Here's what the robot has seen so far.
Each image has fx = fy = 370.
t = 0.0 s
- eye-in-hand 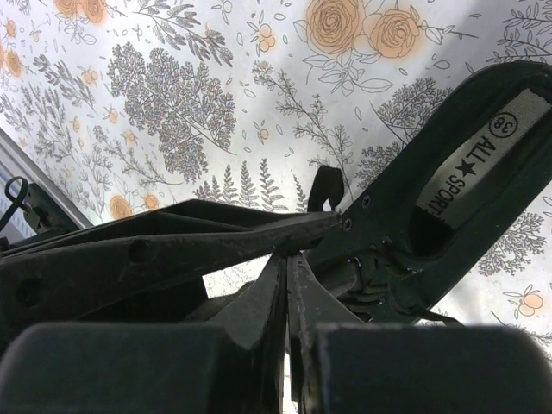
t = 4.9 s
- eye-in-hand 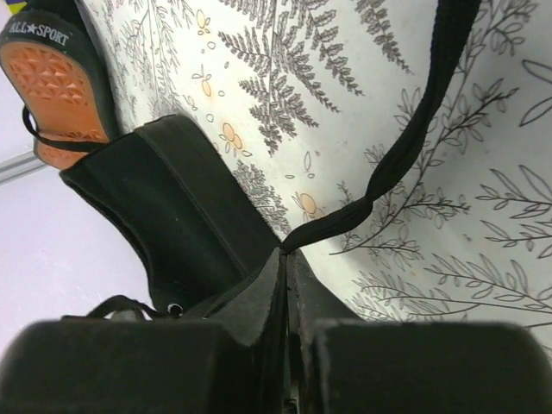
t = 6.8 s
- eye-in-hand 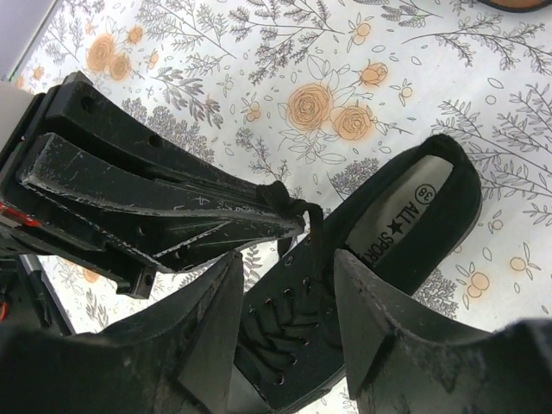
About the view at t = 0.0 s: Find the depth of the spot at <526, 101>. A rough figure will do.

The distance from the camera to the spot at <526, 101> is 18 cm.

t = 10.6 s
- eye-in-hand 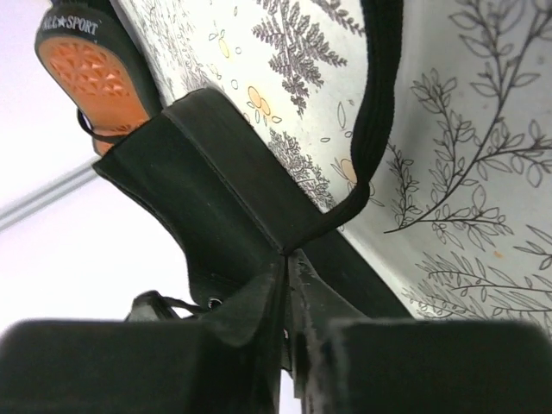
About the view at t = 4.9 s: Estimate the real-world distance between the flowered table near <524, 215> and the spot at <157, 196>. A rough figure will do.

In the real scene, the flowered table near <524, 215> and the spot at <157, 196> are separated by 17 cm, point to point.

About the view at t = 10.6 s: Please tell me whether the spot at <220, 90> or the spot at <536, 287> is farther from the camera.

As for the spot at <220, 90> and the spot at <536, 287>, the farther away is the spot at <220, 90>.

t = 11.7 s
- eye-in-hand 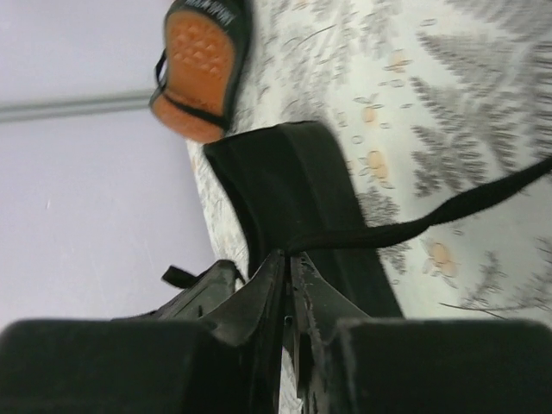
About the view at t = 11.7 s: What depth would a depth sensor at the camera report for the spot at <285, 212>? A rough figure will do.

Measured from the camera, the spot at <285, 212> is 21 cm away.

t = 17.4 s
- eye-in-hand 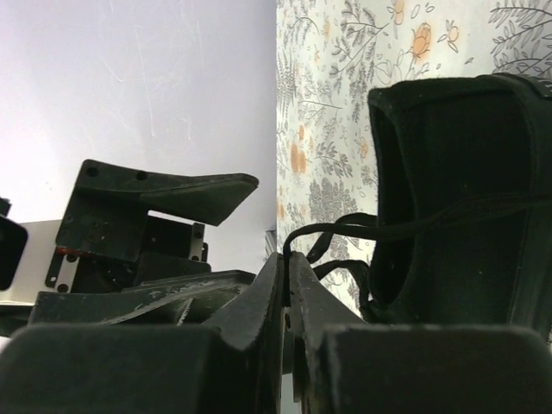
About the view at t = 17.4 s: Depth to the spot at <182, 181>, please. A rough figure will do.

The camera sees the spot at <182, 181> at a depth of 24 cm.

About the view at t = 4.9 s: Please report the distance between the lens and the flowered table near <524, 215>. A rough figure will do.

The z-distance from the camera to the flowered table near <524, 215> is 8 cm.

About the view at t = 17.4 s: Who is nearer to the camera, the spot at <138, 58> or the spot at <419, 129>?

Of the spot at <138, 58> and the spot at <419, 129>, the shallower in depth is the spot at <419, 129>.

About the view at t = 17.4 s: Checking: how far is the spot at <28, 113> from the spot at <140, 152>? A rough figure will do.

The 3D distance between the spot at <28, 113> and the spot at <140, 152> comes to 18 cm.

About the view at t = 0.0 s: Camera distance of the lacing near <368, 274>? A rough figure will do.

The estimated depth of the lacing near <368, 274> from the camera is 21 cm.

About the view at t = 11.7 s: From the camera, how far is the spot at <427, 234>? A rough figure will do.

The spot at <427, 234> sits 17 cm from the camera.

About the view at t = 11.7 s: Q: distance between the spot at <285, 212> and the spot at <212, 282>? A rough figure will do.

The distance separating the spot at <285, 212> and the spot at <212, 282> is roughly 8 cm.

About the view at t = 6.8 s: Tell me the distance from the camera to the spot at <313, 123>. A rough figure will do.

The z-distance from the camera to the spot at <313, 123> is 30 cm.

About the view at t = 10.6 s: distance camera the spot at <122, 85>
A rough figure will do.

Relative to the camera, the spot at <122, 85> sits at a depth of 30 cm.

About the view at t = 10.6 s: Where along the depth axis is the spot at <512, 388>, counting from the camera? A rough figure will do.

The depth of the spot at <512, 388> is 3 cm.

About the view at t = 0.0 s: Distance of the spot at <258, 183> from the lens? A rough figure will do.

The distance from the camera to the spot at <258, 183> is 31 cm.

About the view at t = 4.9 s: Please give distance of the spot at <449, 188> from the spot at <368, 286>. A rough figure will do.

A straight line from the spot at <449, 188> to the spot at <368, 286> would be 7 cm long.

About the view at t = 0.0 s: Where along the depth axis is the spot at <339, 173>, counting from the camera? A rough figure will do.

The estimated depth of the spot at <339, 173> from the camera is 26 cm.

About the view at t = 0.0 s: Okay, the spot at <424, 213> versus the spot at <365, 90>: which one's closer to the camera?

Of the two, the spot at <424, 213> and the spot at <365, 90>, the one nearest the camera is the spot at <424, 213>.

